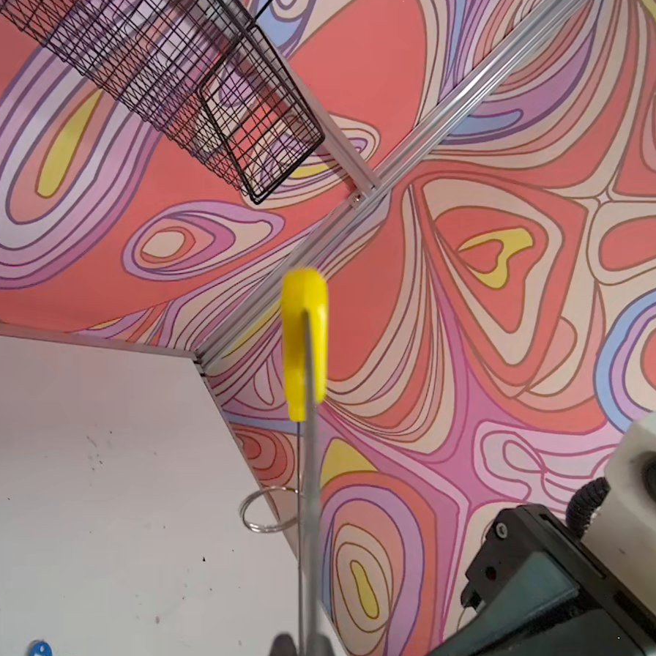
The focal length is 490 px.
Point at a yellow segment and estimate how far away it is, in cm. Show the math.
Position in the image: (56, 164)
Edge pixels: (41, 196), (85, 100)
Span in the image = √((85 − 41)² + (196 − 100)²) = 106 px
Physical span ≈ 11.3 cm
Depth = focal length × physical span / span in the image = 490 × 11.3 / 106 = 52.2 cm
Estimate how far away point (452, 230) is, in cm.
80.3
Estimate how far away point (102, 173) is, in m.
0.58
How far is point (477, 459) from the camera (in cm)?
76.9
